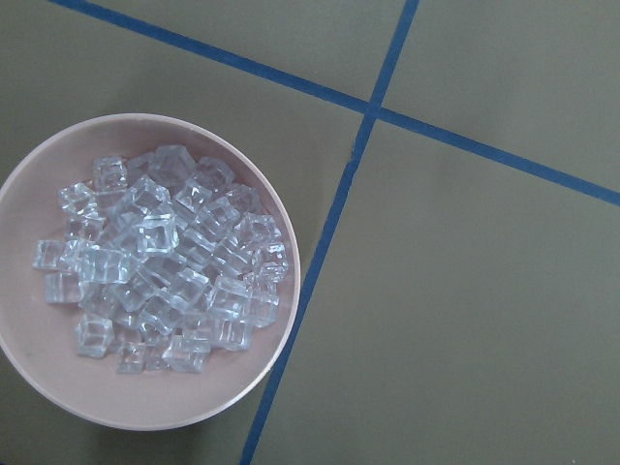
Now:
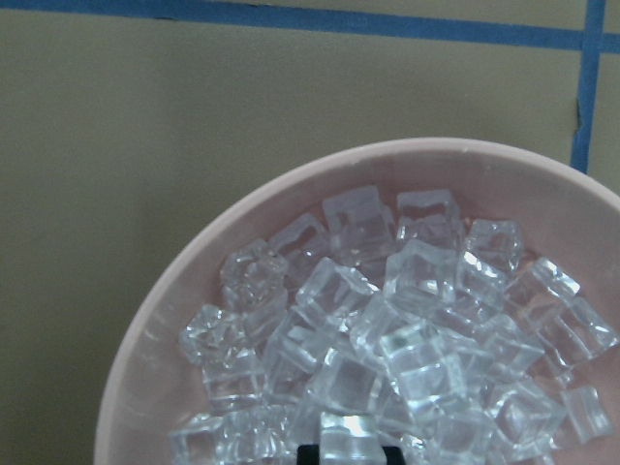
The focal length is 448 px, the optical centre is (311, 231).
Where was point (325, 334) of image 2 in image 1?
[137, 217]
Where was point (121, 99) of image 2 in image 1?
[86, 63]
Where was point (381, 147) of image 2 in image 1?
[153, 115]
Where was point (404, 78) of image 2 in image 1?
[250, 99]
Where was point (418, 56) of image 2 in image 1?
[262, 89]
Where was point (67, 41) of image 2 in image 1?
[67, 23]
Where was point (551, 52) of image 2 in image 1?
[344, 110]
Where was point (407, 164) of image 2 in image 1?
[177, 131]
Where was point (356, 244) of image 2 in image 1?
[168, 174]
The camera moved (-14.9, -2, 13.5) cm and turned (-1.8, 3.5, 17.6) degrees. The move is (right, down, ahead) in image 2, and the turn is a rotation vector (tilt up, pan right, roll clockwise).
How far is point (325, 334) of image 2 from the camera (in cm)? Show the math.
In image 1: (137, 217)
Lens distortion: small
With the camera's turn undone = (137, 217) rotated by (1.8, -3.5, -17.6) degrees = (107, 261)
Disparity in x = 107 - 325 = -218 px
Pixels from centre = 107 - 311 = -204 px
Depth = (focal length × move right - pixels from centre × move ahead) / disparity = (448 × (-14.9) - (-204) × 13.5) / (-218) = (-6675.2 - (-2754)) / (-218) = -3921.2 / (-218) = 18.0 cm
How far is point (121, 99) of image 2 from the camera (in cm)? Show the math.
In image 1: (86, 63)
Lens distortion: small
With the camera's turn undone = (86, 63) rotated by (1.8, -3.5, -17.6) degrees = (3, 125)
Disparity in x = 3 - 121 = -118 px
Pixels from centre = 3 - 311 = -308 px
Depth = (focal length × move right - pixels from centre × move ahead) / disparity = (448 × (-14.9) - (-308) × 13.5) / (-118) = (-6675.2 - (-4158)) / (-118) = -2517.2 / (-118) = 21.3 cm
